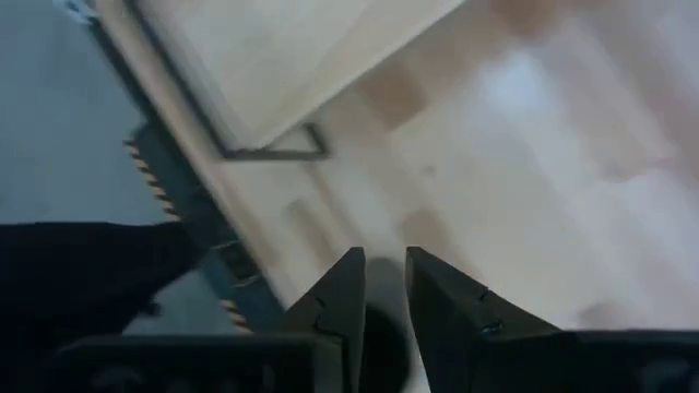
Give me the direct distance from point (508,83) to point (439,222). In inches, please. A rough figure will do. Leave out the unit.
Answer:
5
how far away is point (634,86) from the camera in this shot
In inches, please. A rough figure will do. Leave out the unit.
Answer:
11
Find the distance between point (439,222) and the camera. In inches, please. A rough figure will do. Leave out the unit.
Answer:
13
